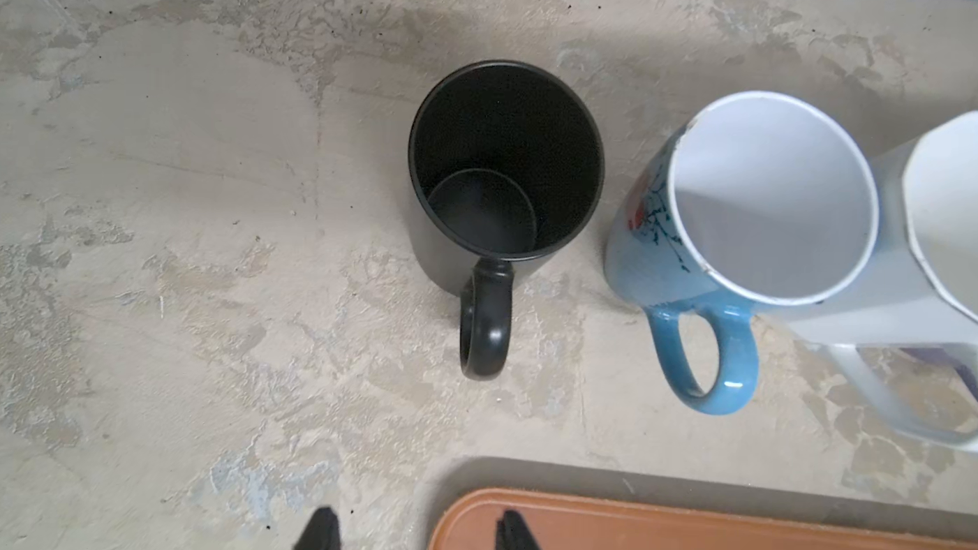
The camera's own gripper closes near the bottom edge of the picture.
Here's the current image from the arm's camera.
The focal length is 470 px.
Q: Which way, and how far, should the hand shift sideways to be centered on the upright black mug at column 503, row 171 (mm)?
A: right: 45 millimeters
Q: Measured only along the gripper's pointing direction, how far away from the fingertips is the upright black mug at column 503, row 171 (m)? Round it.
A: 0.21 meters
